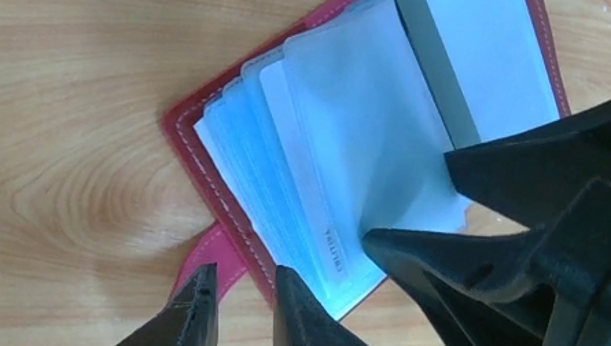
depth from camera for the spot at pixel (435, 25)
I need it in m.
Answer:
0.221 metres
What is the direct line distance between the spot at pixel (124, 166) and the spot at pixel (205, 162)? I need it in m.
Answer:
0.025 metres
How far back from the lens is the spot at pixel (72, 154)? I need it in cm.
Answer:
16.9 centimetres
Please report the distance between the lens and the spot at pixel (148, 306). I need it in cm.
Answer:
18.8 centimetres
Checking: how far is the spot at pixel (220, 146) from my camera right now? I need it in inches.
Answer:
7.3 inches
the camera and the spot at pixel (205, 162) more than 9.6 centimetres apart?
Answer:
yep
